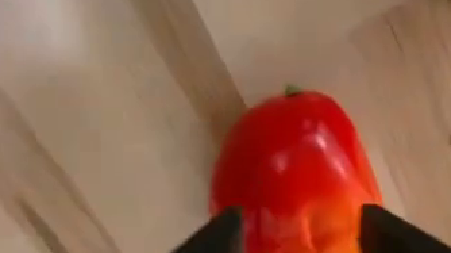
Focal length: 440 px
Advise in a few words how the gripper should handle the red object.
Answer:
grip gently around its sides
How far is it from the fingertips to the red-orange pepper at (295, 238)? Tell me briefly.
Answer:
0.9 inches from the fingertips.
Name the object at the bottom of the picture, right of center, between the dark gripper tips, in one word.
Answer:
pepper
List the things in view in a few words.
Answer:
red pepper, wooden surface, dark gripper tips
